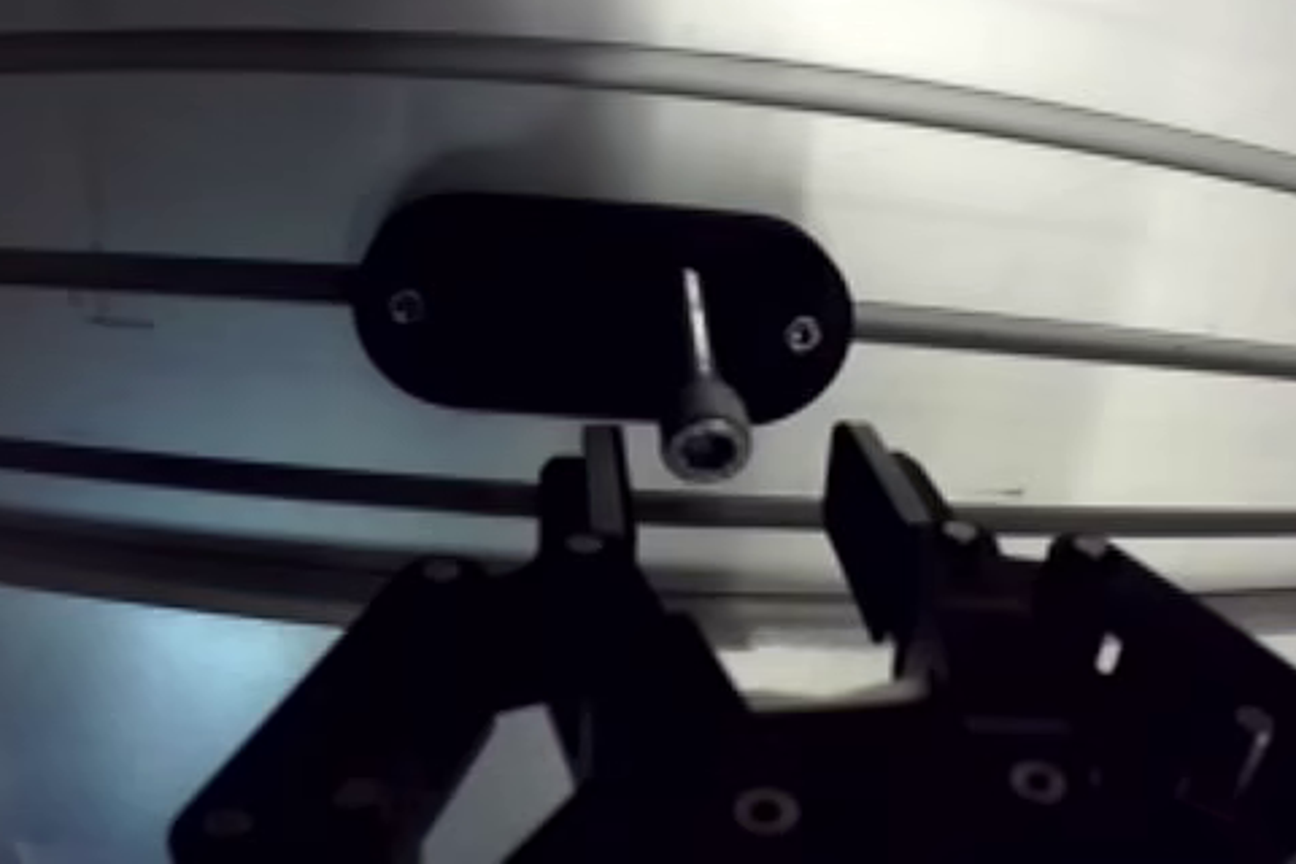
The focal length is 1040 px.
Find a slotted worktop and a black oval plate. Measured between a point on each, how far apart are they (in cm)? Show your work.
Slotted worktop: pixel (85, 157), depth ≈ 20.7 cm
Black oval plate: pixel (514, 309), depth ≈ 20.8 cm
Gap in the image plane ≈ 10.0 cm
Depth gap = 20.8 - 20.7 = 0.1 cm
Straight-line distance = √(gap in the image plane² + depth gap²) = √(10.0² + 0.1²) = 10.0 cm
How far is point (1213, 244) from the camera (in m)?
0.21
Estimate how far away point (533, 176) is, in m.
0.21
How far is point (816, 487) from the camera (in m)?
0.24
